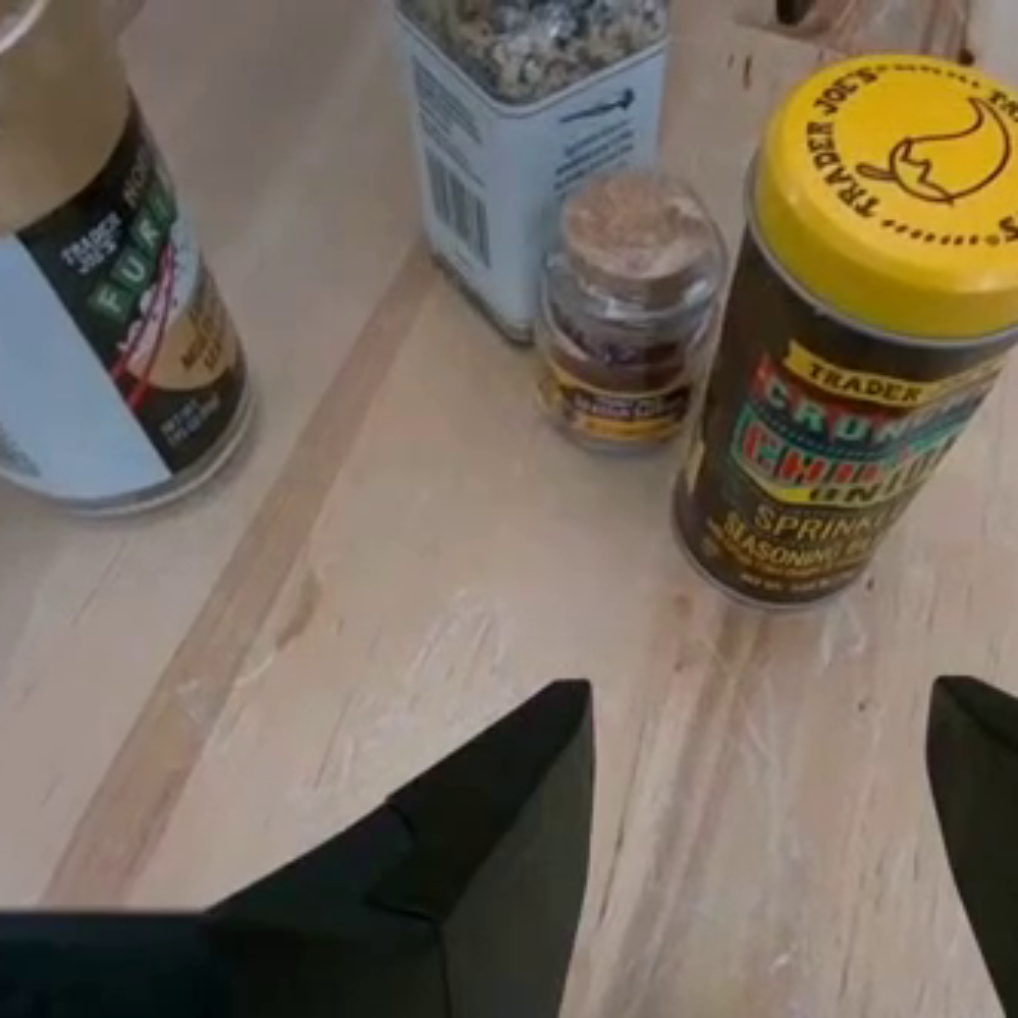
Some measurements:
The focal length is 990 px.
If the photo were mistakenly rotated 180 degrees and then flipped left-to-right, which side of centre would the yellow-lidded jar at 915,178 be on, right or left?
right
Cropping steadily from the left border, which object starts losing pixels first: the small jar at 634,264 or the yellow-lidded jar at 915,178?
the small jar
